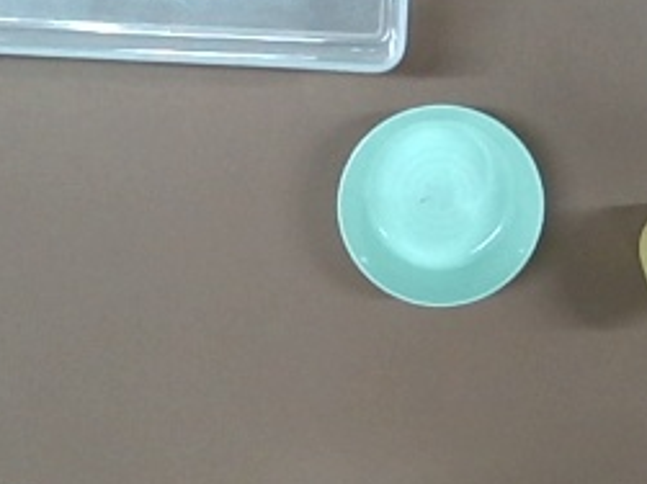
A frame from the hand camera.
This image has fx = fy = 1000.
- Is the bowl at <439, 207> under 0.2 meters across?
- yes
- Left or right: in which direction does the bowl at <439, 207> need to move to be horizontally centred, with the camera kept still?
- left
